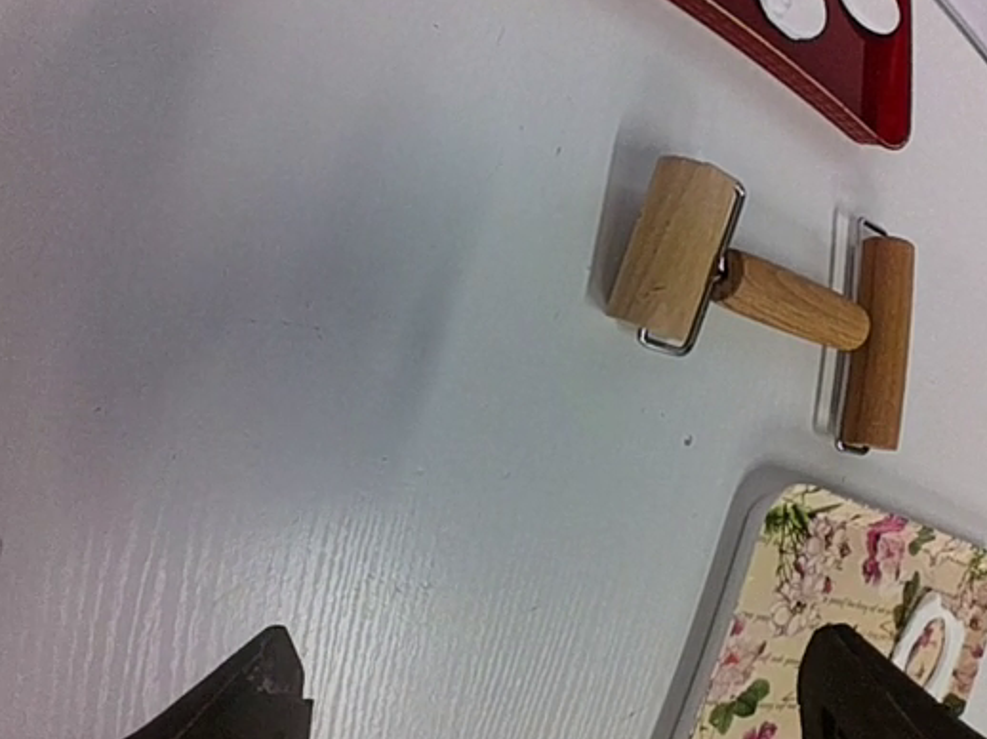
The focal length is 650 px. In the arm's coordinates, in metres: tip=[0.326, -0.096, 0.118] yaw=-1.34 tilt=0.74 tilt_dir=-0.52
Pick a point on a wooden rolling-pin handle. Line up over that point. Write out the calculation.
Wooden rolling-pin handle: pixel (759, 290)
Going straight down, the gripper lands at: (371, 524)
Gap right in the image ≈ 0.137 m
Gap up in the image ≈ 0.080 m
Image right, in the arm's axes = (cos(yaw), sin(yaw)) = (cos(-1.34), sin(-1.34)) = (0.229, -0.973)
Image up, in the arm's axes = (-sin(yaw), cos(yaw)) = (0.973, 0.229)
Move = gap right · image right + gap up · image up = 0.137 · (0.229, -0.973) + 0.080 · (0.973, 0.229) = (0.109, -0.115) m
New position = tip + move = (0.326, -0.096) + (0.109, -0.115) = (0.435, -0.211) m
Distance to move = √(0.109² + (-0.115)²) = 0.158 m
Already lined up (within 0.02 m)? 0.158 ≥ 0.02, so no
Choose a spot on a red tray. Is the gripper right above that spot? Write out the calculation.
Red tray: pixel (852, 73)
Going straight down, the gripper lands at: (371, 524)
Gap right in the image ≈ 0.255 m
Gap up in the image ≈ 0.218 m
Image right, in the arm's axes = (cos(yaw), sin(yaw)) = (cos(-1.34), sin(-1.34)) = (0.229, -0.973)
Image up, in the arm's axes = (-sin(yaw), cos(yaw)) = (0.973, 0.229)
Move = gap right · image right + gap up · image up = 0.255 · (0.229, -0.973) + 0.218 · (0.973, 0.229) = (0.271, -0.198) m
New position = tip + move = (0.326, -0.096) + (0.271, -0.198) = (0.597, -0.294) m
Distance to move = √(0.271² + (-0.198)²) = 0.336 m
Lined up (within 0.02 m)? 0.336 ≥ 0.02, so no
